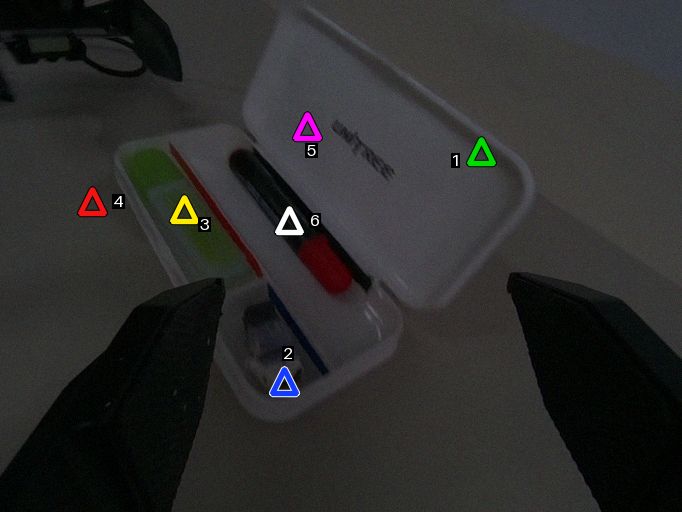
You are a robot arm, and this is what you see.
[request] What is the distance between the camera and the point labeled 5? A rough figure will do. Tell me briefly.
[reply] The depth of the point labeled 5 is 0.26 m.
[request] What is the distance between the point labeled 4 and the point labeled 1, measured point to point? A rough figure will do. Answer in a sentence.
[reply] The estimated distance from the point labeled 1 to the point labeled 4 is 0.22 m.
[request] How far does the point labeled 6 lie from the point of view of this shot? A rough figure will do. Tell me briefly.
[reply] The point labeled 6 sits 0.24 m from the camera.
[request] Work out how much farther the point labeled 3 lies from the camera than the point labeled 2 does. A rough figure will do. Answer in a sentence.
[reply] Depth-wise, the point labeled 3 exceeds the point labeled 2 by 0.04 m.
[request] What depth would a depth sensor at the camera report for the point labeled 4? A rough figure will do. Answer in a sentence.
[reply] The camera's distance to the point labeled 4 comes out to 0.25 m.
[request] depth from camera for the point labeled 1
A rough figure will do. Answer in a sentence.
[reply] From the lens, the point labeled 1 is about 0.18 m away.
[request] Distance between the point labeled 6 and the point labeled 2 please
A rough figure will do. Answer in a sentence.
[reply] The vector from the point labeled 6 to the point labeled 2 has a length of 0.09 m.
